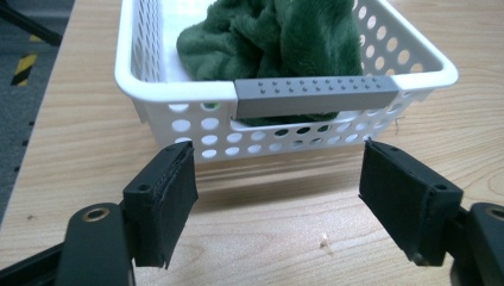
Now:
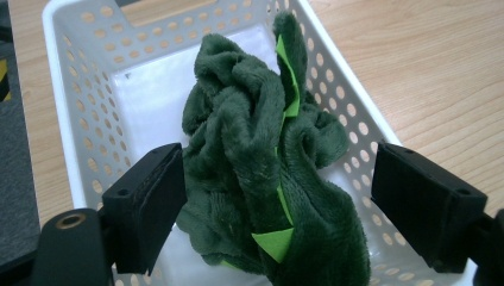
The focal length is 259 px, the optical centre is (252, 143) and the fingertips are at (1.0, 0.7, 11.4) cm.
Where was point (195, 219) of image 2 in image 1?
[211, 49]
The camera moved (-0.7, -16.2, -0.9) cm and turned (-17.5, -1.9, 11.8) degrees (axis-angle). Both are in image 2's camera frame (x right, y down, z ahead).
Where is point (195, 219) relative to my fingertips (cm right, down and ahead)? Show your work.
In image 1: (211, 49)
Lens distortion: small
Without the rotation = (211, 49) rotated by (17.5, 1.9, -11.8) degrees = (183, -41)
Shift in y = -41 − 219 = -260 px
Pixels from centre = -41 − 143 = -184 px
Depth = (focal length × move down − pixels from centre × move ahead) / shift = (259 × (-16.2) − (-184) × (-0.9)) / (-260) = (-4195.8 − 165.6) / (-260) = -4361.4 / (-260) = 16.8 cm
Right of the camera = (x − centre x) × depth / focal length = (195 − 252) × 16.8 / 259 = -3.7 cm
Down from the camera = (y − centre y) × depth / focal length = (219 − 143) × 16.8 / 259 = 4.9 cm
From the fingertips = (right, down, depth) − fingertips = (-3.7, 4.9, 16.8) − (1.0, 0.7, 11.4) = (-4.7, 4.2, 5.4) cm
Between the fingers? no
